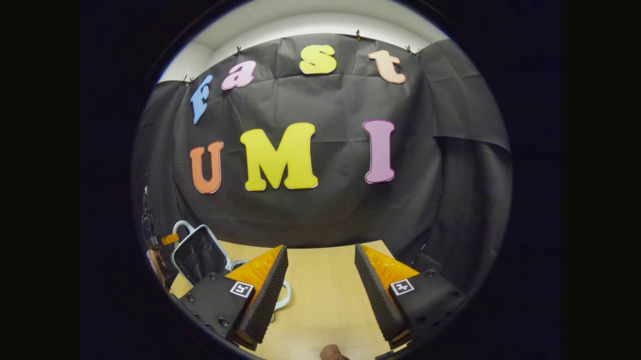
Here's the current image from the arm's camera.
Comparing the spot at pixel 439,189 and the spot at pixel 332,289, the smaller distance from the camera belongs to the spot at pixel 332,289.
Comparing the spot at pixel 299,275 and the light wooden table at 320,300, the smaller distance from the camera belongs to the light wooden table at 320,300.
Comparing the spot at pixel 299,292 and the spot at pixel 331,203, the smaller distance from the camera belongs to the spot at pixel 299,292.
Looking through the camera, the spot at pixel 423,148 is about 72.2 centimetres away.
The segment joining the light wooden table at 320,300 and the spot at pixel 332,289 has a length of 7.6 centimetres.
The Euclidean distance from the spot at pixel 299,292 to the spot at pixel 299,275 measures 10.7 centimetres.
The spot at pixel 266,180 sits 74.1 centimetres from the camera.
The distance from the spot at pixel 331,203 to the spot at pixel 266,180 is 34.1 centimetres.
